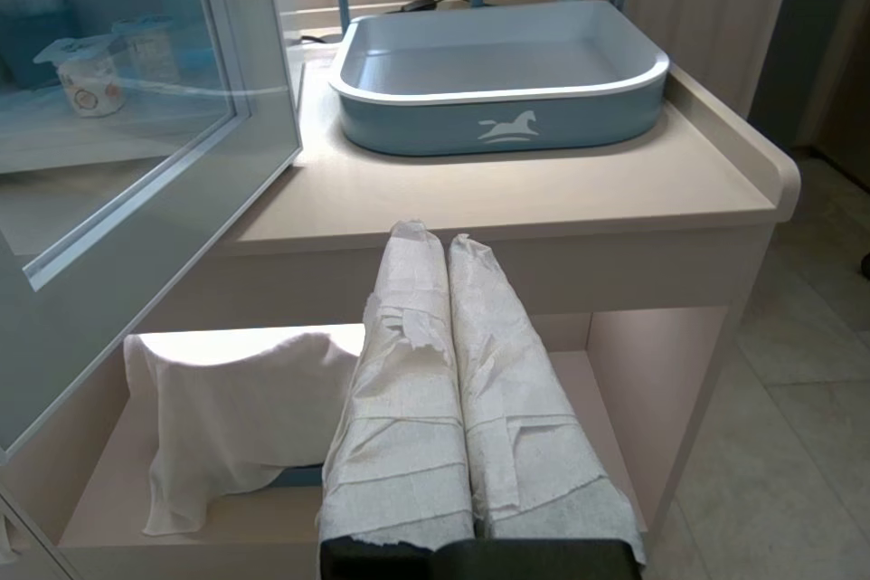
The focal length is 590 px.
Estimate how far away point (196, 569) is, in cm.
85.3
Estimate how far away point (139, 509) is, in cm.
85.8
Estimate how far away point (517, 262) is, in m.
0.49
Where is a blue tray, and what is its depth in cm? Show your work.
Location: (499, 116)
Endpoints: (336, 89), (668, 68)
Size in pixels = sqrt((668 - 336)**2 + (89 - 68)**2) = 333 px
Real size ~ 31.9 cm
Depth = focal length * real size / size in pixels = 590 * 31.9 / 333 = 56.5 cm
